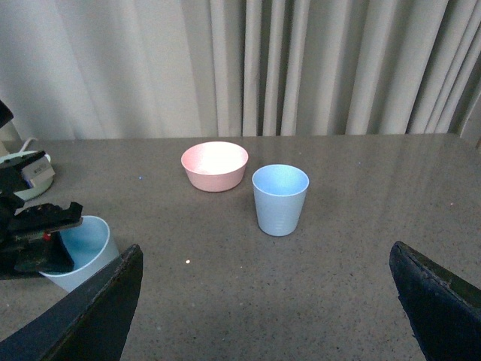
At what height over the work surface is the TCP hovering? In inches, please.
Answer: I'd estimate 8.9 inches.
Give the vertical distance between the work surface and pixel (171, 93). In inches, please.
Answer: It's 4.3 inches up.
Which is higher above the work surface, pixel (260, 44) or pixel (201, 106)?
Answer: Pixel (260, 44) is higher.
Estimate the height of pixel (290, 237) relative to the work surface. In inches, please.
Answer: Its height is 0.0 inches.
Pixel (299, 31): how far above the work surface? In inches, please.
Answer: It's 9.1 inches up.
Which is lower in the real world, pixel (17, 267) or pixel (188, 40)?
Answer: Pixel (17, 267) is lower.
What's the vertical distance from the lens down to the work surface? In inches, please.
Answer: The camera is at 11.8 inches.
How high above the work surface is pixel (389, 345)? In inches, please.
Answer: It's 0.0 inches up.
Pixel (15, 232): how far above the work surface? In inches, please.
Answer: It's 4.3 inches up.
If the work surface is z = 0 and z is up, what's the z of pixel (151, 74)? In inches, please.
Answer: Its height is 5.9 inches.
